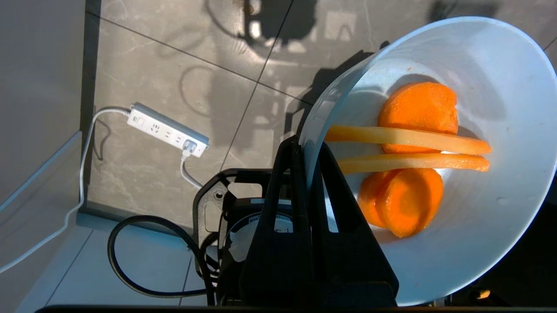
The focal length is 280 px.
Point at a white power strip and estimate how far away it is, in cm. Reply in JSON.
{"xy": [145, 120], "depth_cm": 73.4}
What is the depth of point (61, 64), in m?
0.505
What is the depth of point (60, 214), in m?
0.685
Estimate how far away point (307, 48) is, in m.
0.660
